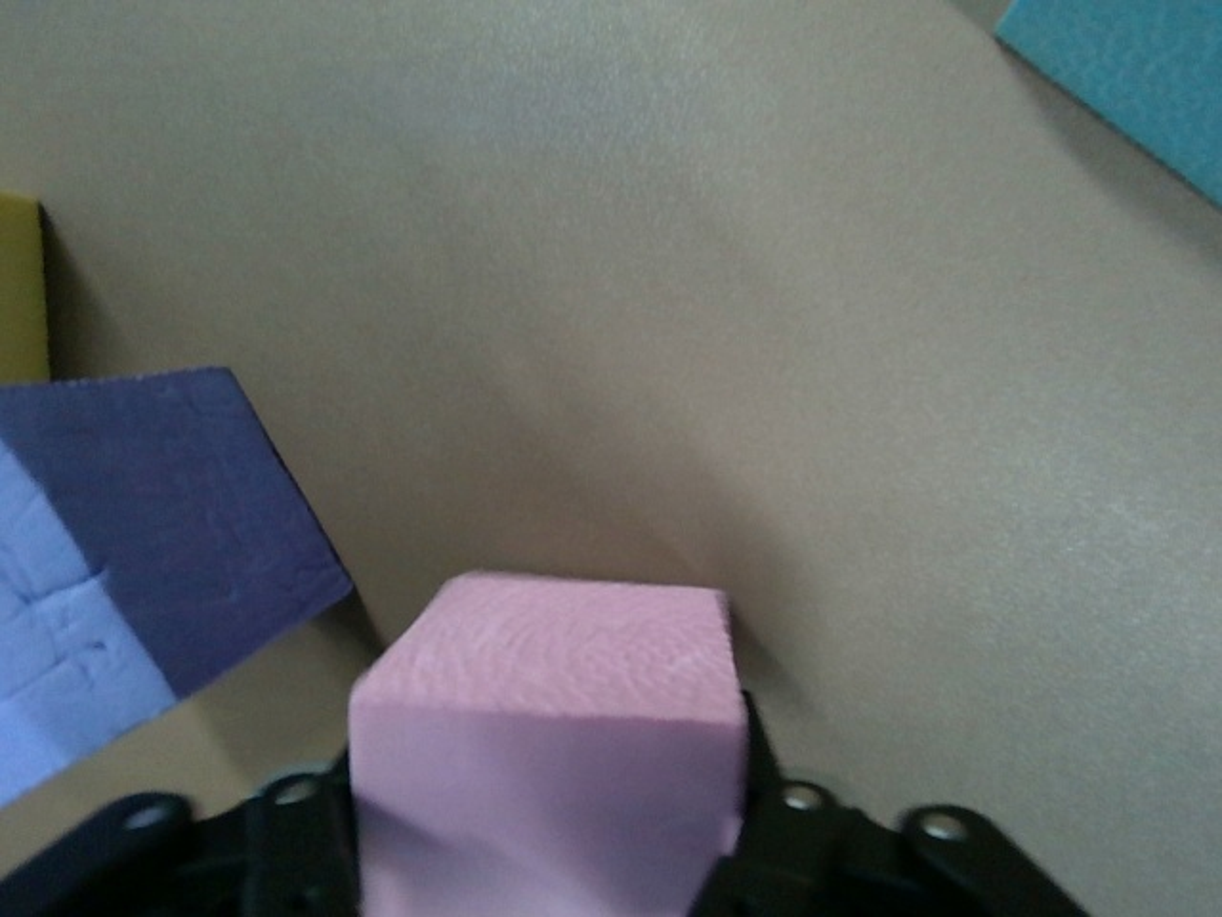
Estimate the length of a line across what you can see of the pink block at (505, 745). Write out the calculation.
Real span ≈ 6.0 cm
Endpoints: (352, 745), (745, 745)
Span in the image = 745 − 352 = 393 px
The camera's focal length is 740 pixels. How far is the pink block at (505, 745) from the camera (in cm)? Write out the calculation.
Depth = focal length × real span ÷ span in the image = 740 × 6.0 ÷ 393 = 11.3 cm
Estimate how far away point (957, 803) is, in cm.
16.2
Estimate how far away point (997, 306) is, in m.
0.143
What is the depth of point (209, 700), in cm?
19.4
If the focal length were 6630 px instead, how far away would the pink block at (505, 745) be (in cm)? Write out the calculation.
Depth = focal length × real span ÷ span in the image = 6630 × 6.0 ÷ 393 = 101.2 cm
